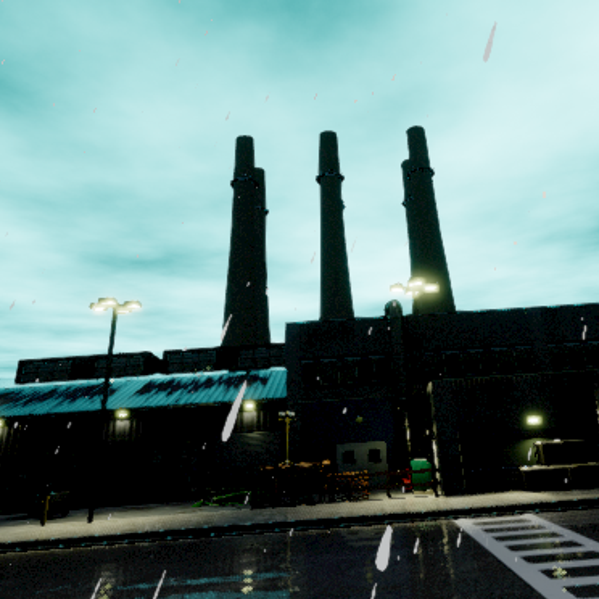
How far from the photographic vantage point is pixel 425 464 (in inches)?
1094

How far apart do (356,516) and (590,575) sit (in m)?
10.3

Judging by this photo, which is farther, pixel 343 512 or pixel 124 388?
pixel 124 388

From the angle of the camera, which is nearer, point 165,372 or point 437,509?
point 437,509

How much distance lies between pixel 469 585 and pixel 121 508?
2692 centimetres

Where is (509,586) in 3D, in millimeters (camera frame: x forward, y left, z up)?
(10676, -4207, -5575)

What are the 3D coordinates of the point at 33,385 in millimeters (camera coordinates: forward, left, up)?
(44704, 20493, -6364)

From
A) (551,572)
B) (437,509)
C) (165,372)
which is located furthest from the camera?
(165,372)

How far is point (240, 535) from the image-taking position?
20171 mm

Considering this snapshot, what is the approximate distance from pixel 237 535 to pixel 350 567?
7.58 m

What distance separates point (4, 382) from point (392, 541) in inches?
1783

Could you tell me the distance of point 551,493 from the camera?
72.3 feet

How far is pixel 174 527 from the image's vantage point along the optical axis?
2169cm

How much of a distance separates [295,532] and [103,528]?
825 centimetres

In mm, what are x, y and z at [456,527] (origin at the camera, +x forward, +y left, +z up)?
(17806, -5302, -7396)

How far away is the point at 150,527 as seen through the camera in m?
22.3

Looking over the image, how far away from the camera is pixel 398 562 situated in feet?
44.7

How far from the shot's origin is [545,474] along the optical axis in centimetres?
2281

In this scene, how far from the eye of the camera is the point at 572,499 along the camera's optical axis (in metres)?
19.4

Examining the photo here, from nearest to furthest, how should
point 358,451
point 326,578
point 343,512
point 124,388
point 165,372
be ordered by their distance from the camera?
point 326,578
point 343,512
point 358,451
point 124,388
point 165,372

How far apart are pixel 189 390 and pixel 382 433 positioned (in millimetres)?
14220

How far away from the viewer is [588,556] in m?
12.4

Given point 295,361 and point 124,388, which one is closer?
point 295,361
